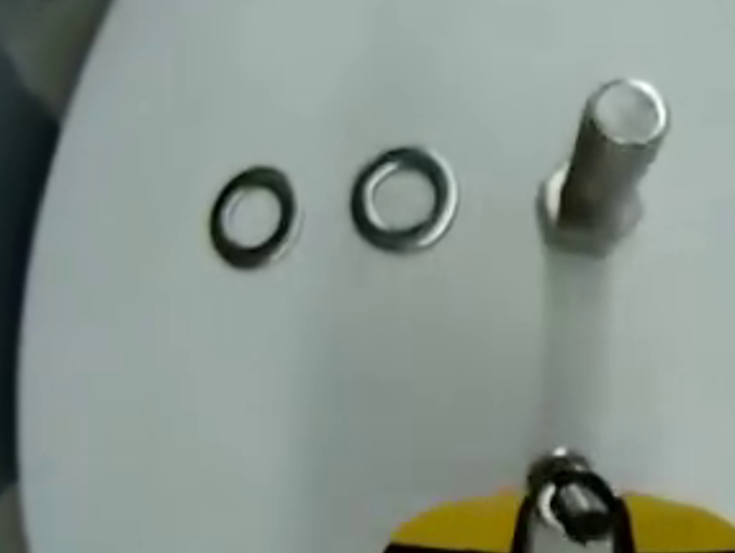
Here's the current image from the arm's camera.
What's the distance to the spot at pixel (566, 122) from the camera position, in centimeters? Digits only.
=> 16.9
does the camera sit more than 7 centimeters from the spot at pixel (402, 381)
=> Yes
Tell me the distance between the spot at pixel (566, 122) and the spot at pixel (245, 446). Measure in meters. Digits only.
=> 0.153
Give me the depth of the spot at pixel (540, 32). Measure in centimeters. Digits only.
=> 18.0
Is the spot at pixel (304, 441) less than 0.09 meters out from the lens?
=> No
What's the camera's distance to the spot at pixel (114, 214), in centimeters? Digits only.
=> 21.0
